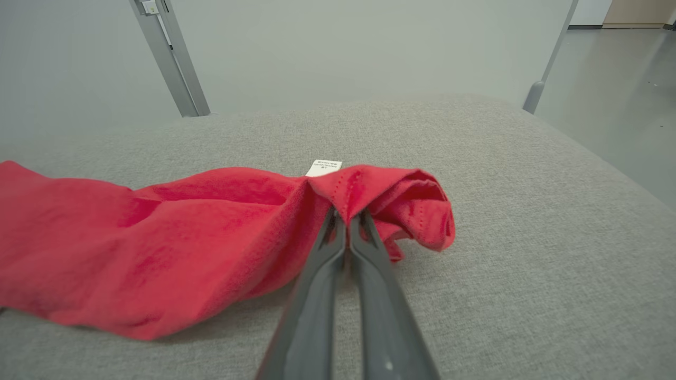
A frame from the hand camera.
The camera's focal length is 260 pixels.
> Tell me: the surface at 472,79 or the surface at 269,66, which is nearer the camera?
the surface at 269,66
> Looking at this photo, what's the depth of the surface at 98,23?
approximately 51.8 centimetres
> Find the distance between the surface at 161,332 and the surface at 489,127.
approximately 35.6 centimetres
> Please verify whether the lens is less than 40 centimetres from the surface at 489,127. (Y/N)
Y
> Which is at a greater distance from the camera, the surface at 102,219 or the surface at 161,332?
the surface at 102,219
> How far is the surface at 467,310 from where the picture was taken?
approximately 14.8 centimetres
